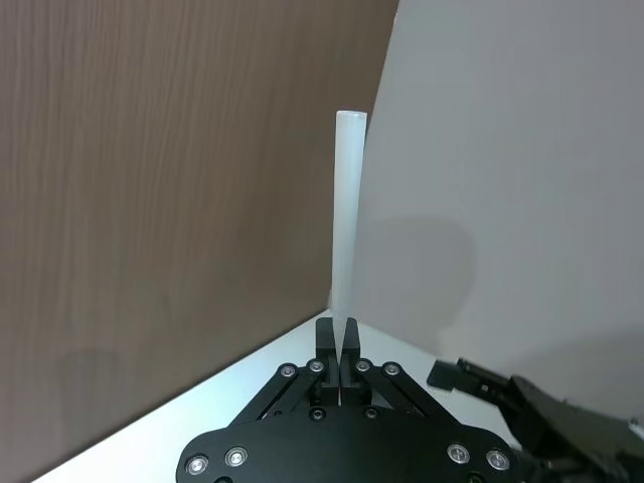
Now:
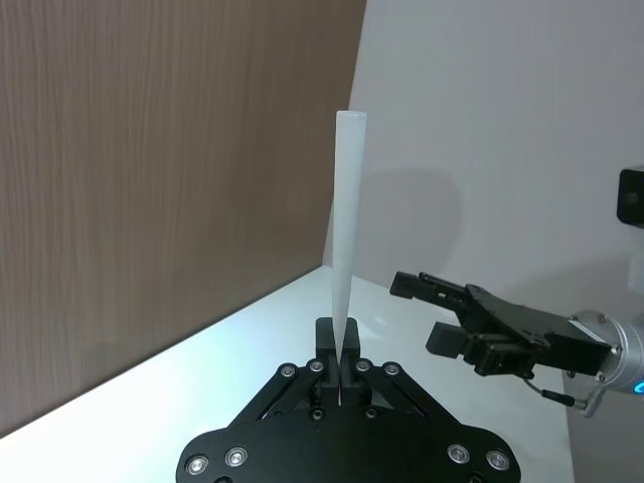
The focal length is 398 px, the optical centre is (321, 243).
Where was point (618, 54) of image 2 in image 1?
out of view
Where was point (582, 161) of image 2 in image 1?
[609, 223]
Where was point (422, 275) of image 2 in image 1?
[461, 362]
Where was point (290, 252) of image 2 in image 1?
[297, 295]
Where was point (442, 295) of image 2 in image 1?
[485, 388]
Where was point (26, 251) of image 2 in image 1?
[19, 306]
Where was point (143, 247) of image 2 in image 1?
[147, 296]
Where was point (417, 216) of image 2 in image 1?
[431, 265]
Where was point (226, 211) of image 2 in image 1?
[237, 256]
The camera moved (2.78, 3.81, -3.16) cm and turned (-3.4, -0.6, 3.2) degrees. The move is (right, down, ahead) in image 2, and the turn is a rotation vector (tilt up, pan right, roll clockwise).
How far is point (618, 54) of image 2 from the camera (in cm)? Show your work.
In image 1: out of view, so can't triangulate
Estimated depth ≈ 54.0 cm
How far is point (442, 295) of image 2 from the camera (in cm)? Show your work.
In image 1: (485, 388)
Lens distortion: small
With the camera's turn undone = (485, 388) rotated by (3.4, 0.6, -3.2) degrees = (494, 353)
Parallax in y = 353 − 295 = 58 px
Pixels from centre = 353 − 243 = 110 px
Depth = (focal length × move down − pixels from centre × move ahead) ÷ parallax = (398 × 3.81 − 110 × (-3.16)) ÷ 58 = (1516.38 − (-347.6)) ÷ 58 = 1863.98 ÷ 58 = 32.1 cm
